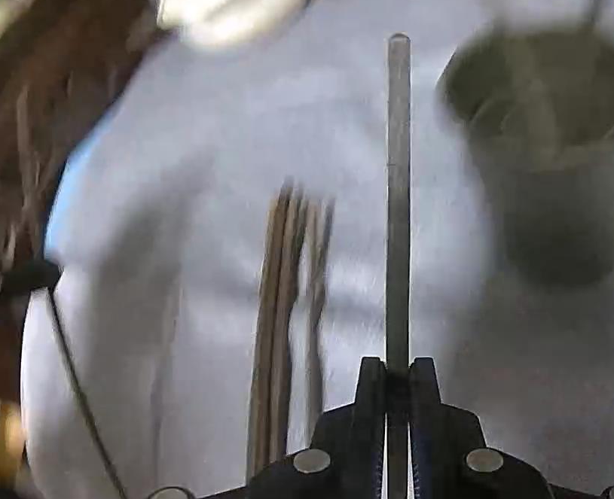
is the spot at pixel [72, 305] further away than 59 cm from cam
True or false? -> false
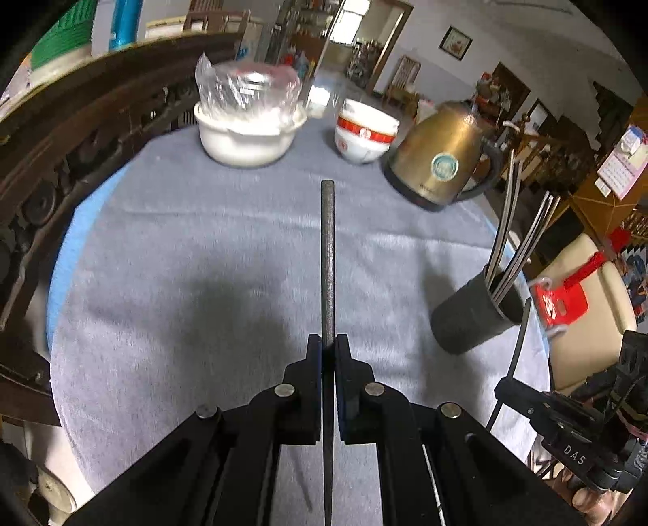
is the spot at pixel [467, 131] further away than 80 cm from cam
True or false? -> false
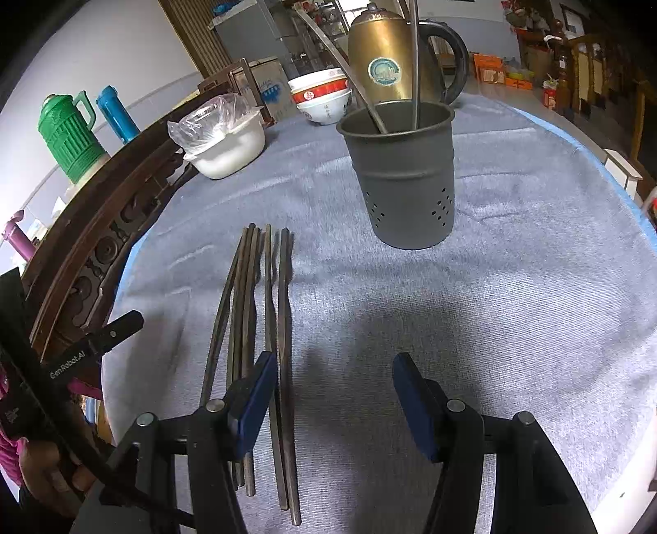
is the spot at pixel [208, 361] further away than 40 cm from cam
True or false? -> false
